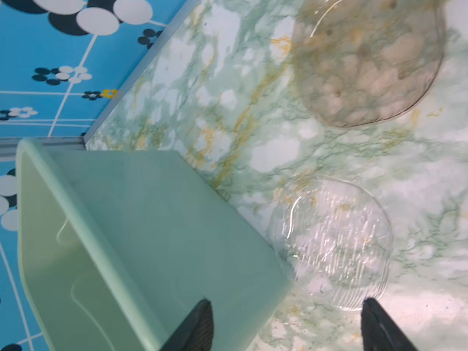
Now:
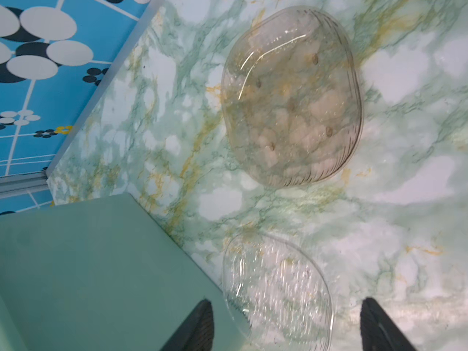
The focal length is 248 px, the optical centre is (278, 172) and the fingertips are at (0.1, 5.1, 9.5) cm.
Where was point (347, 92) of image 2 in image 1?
[425, 33]
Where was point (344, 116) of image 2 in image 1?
[418, 58]
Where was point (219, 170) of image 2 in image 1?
[277, 121]
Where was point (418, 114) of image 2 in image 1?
out of view
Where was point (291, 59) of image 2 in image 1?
[367, 5]
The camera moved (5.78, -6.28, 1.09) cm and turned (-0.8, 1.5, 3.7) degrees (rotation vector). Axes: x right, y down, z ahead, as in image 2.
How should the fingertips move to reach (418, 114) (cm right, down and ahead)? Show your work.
In image 1: out of view, so can't triangulate
Depth ≈ 19.0 cm
Right of the camera ≈ 10.7 cm
Down from the camera ≈ -4.1 cm
Offset = (right, down, depth) - fingertips = (10.7, -4.1, 19.0) - (0.1, 5.1, 9.5) = (10.6, -9.2, 9.5) cm
Would the fingertips close on that exact spot? no
